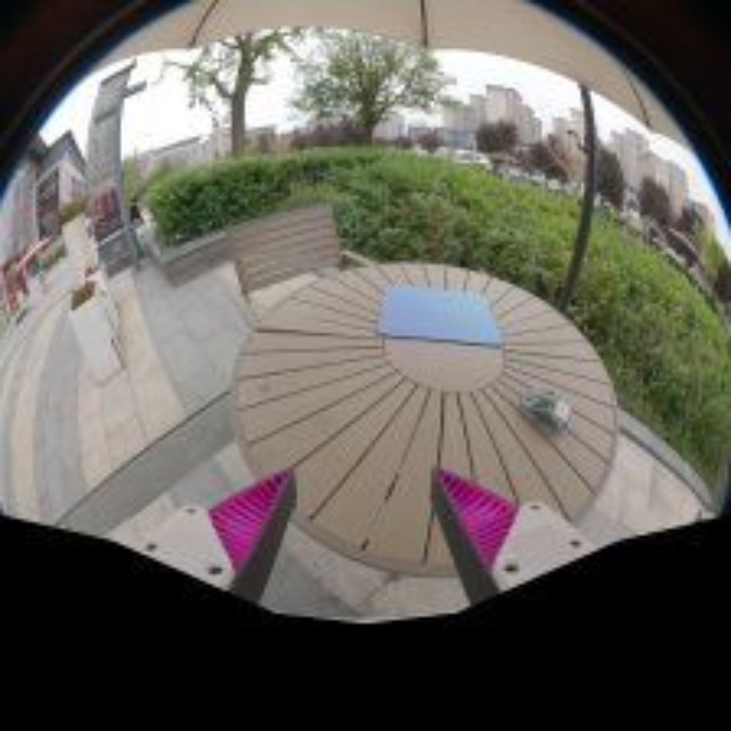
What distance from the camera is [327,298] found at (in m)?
0.68

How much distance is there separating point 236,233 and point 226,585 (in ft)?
3.87

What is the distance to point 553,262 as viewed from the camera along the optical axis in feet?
4.63

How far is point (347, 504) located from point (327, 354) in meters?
0.28

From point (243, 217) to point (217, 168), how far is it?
2.533 feet

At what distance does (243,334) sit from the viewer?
1.83 m

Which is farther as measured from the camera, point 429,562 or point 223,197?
point 223,197

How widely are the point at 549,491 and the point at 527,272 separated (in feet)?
5.24

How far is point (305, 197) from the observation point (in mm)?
2526

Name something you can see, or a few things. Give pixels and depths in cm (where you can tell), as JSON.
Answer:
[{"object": "small grey mouse", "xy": [549, 412], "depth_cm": 38.5}, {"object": "blue mouse mat", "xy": [442, 318], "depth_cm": 61.8}, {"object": "wooden bench", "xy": [282, 243], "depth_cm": 108.0}, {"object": "round slatted wooden table", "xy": [344, 409], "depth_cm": 43.3}, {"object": "green hedge", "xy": [491, 213]}, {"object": "thin pole", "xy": [592, 181]}]

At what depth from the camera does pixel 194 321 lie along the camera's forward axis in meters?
1.98

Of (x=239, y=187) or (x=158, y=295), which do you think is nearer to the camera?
(x=158, y=295)

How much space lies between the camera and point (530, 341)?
1.850ft

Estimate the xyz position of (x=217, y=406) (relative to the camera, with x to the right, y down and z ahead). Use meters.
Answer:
(-0.810, 0.227, 1.396)

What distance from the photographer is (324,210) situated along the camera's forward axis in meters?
1.14

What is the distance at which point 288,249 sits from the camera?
110.3cm

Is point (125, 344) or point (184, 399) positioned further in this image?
point (125, 344)

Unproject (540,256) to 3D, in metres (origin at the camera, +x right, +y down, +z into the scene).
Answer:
(1.098, -0.684, 1.461)
